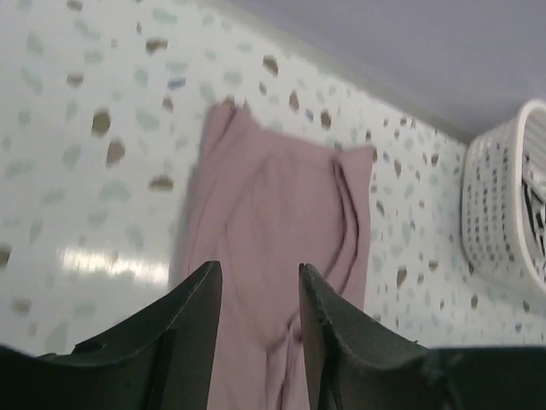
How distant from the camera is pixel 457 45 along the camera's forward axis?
0.37 m

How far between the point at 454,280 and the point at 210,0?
411 millimetres

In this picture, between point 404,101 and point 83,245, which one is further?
point 404,101

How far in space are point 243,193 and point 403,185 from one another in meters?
0.21

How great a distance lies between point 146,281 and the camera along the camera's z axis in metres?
0.27

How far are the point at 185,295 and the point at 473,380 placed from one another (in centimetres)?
8.5

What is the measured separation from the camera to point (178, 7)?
320 millimetres

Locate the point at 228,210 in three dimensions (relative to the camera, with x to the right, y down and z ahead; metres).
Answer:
(-0.037, 0.005, 0.314)

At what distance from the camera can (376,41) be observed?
37.9 cm

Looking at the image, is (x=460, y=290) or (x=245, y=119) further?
(x=460, y=290)

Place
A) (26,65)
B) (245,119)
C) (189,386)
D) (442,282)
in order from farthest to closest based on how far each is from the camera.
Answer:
(442,282) > (245,119) > (26,65) > (189,386)

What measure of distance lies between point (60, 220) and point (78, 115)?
7.5 cm

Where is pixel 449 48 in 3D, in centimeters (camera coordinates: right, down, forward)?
(17.7, -15.7, 37.5)

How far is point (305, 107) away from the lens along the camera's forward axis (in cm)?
37.6

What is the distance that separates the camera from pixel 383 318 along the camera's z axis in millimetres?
390

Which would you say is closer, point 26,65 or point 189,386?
point 189,386

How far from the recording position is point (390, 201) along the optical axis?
42.0cm

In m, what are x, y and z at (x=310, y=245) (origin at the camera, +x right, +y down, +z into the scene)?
(0.036, 0.038, 0.354)

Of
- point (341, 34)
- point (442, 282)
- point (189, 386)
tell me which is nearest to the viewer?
point (189, 386)

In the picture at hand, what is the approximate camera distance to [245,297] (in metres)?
0.31

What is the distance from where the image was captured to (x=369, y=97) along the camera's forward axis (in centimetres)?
42.9

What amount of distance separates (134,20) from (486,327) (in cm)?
52.6

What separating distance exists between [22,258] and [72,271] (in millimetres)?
29
